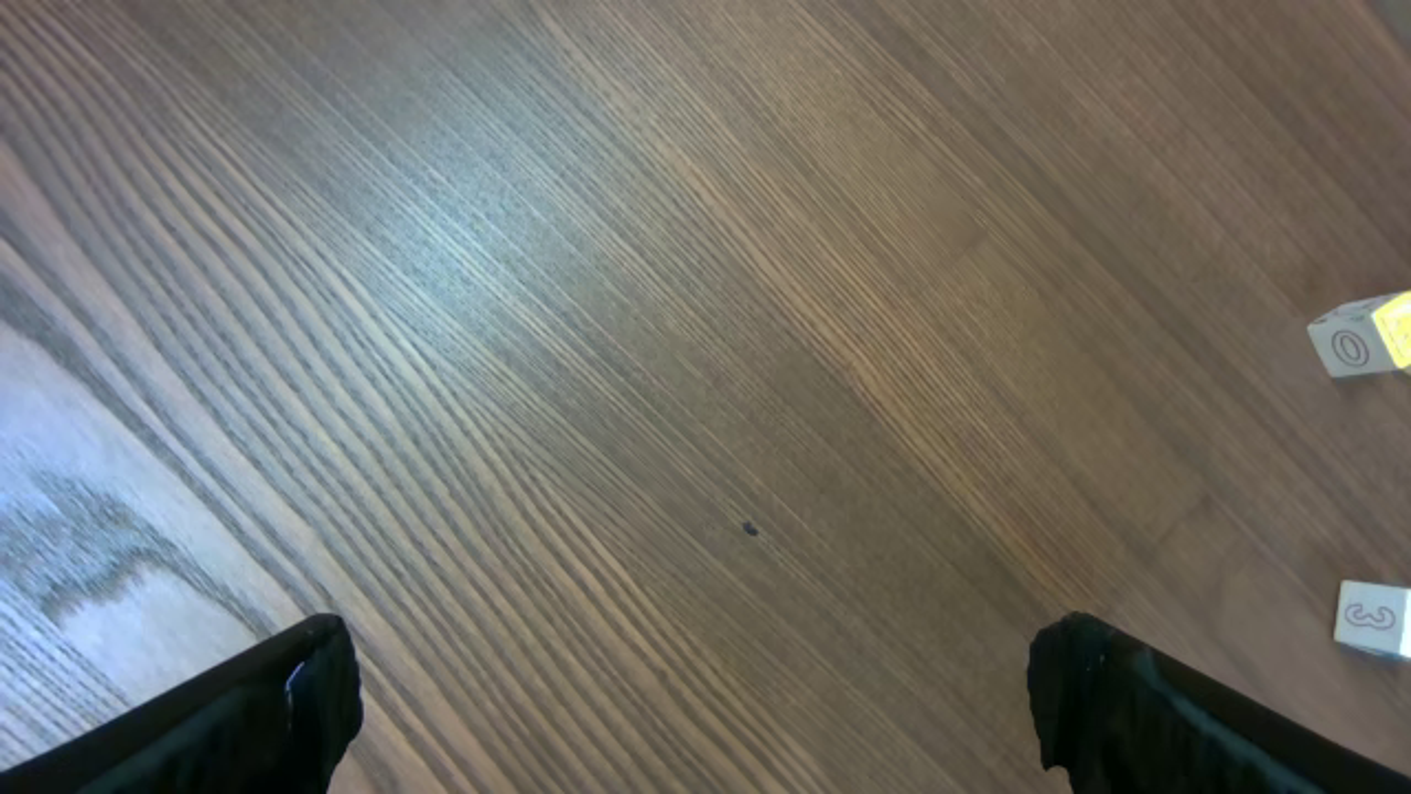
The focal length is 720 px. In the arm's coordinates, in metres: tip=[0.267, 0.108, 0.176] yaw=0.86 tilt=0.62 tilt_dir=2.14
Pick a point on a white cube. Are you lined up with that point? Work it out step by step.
White cube: at (1374, 605)
Going straight down, the gripper lands at: (607, 547)
Gap right in the picture: about 0.357 m
Gap up in the picture: about -0.029 m
Picture right, in the arm's axes = (cos(yaw), sin(yaw)) = (cos(0.86), sin(0.86)) = (0.652, 0.758)
Picture up, in the arm's axes = (-sin(yaw), cos(yaw)) = (-0.758, 0.652)
Move = gap right * picture right + gap up * picture up = 0.357 * (0.652, 0.758) + (-0.029) * (-0.758, 0.652) = (0.255, 0.252) m
Goal = tip + move = (0.267, 0.108) + (0.255, 0.252) = (0.522, 0.360) m
Distance to move = sqrt(0.255^2 + 0.252^2) = 0.359 m
Lined up (within 0.02 m)? 0.359 >= 0.02, so no
